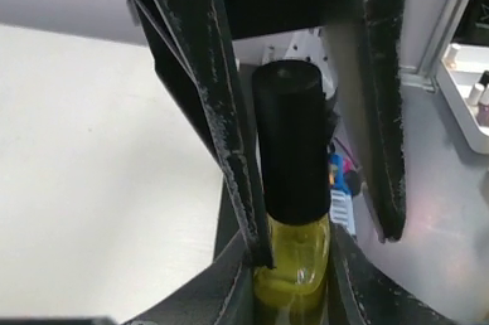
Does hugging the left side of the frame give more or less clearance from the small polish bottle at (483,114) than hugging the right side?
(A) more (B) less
A

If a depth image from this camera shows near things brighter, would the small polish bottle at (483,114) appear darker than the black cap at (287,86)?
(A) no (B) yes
B

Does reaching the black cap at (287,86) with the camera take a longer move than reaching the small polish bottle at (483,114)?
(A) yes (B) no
B

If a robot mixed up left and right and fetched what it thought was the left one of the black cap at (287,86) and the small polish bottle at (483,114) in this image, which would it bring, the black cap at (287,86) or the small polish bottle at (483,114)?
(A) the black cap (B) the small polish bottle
B

